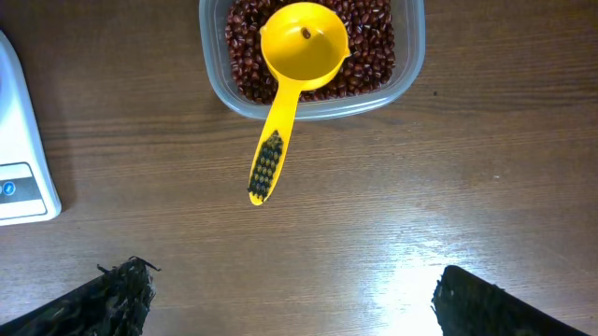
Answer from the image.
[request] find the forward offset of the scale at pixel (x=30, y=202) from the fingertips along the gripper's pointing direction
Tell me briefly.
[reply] Approximately 7.3 inches.
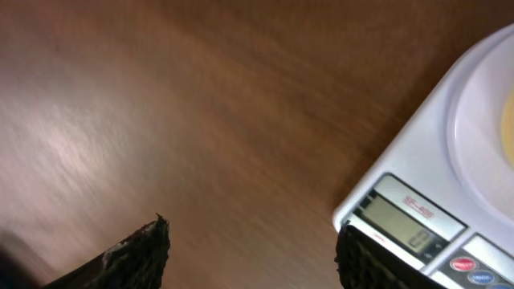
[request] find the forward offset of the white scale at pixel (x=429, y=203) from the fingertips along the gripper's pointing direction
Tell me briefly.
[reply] Approximately 3.1 inches.
